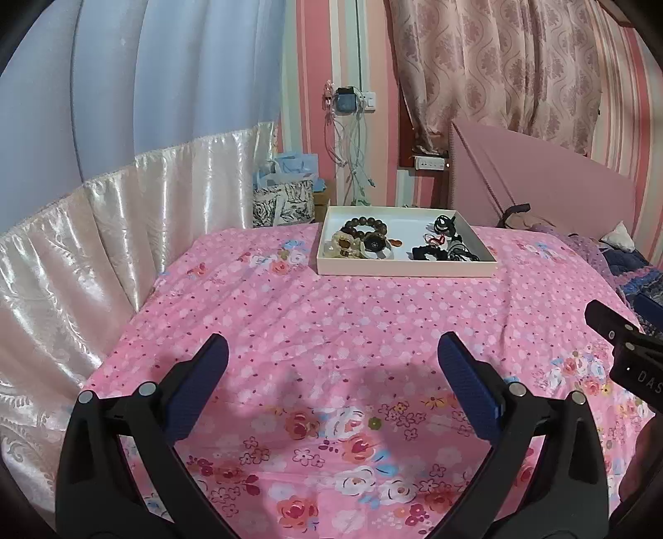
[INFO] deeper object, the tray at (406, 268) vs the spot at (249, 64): spot at (249, 64)
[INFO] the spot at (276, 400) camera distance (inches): 9.7
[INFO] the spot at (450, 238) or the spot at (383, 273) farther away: spot at (450, 238)
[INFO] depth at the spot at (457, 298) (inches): 14.7
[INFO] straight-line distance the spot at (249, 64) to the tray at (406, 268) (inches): 25.0
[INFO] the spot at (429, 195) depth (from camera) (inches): 47.2
